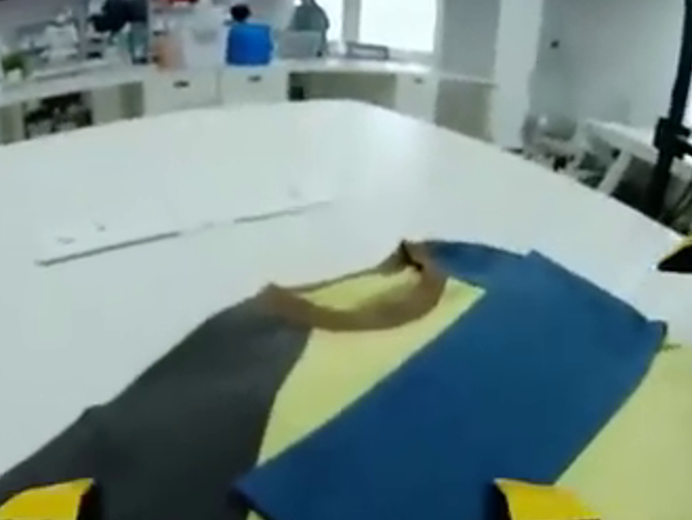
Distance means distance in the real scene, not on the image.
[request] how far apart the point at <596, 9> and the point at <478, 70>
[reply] 1.598 m.
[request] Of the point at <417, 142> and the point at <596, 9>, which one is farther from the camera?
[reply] The point at <596, 9>.
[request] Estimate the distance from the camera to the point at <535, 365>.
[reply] 0.240 m.
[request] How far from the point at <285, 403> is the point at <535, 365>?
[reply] 0.145 m.
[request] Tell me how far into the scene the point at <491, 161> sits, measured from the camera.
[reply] 0.696 m.
